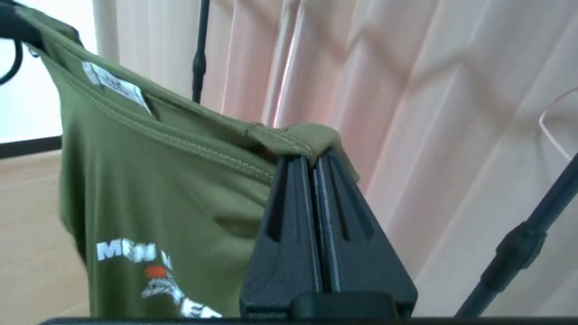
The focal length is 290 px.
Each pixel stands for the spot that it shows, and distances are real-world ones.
> Report the point-to-point distance between the point at (554, 283) and the point at (547, 42). Write numbers in words.
forty-two centimetres
> What's the range from the camera to the point at (185, 63)? Write numbers in words.
eighty-seven centimetres
> what is distance of the point at (547, 42) to the camera
Write numbers in words.
forty-two centimetres
> Order the point at (455, 228) and the point at (485, 86) by distance to the camera: which is closest?
the point at (485, 86)
> Can you measure the point at (455, 228) to the point at (185, 63)? Write numbers in words.
eighty-two centimetres
> So how far away from us is the point at (421, 88) in this picture? Write numbers in words.
fifty-five centimetres
> Camera distance of the point at (554, 283)? Write numbers in words.
fifty-two centimetres
